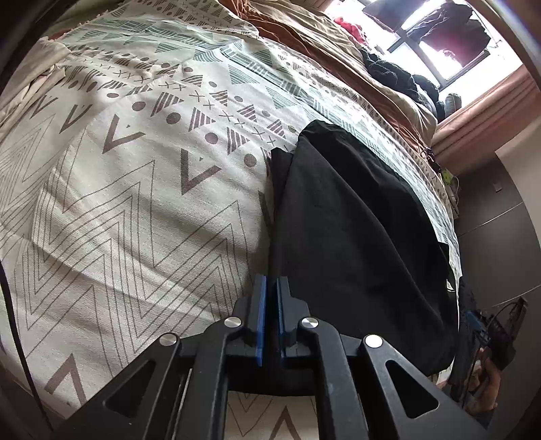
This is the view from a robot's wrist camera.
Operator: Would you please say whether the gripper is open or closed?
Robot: The gripper looks nearly closed, with only a narrow gap between its fingers.
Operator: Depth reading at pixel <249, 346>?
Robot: 6.8 cm
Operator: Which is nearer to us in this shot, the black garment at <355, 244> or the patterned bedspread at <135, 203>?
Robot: the patterned bedspread
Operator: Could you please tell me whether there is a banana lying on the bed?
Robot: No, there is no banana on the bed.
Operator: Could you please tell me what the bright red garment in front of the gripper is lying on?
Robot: A patterned bedspread, but the garment is black.
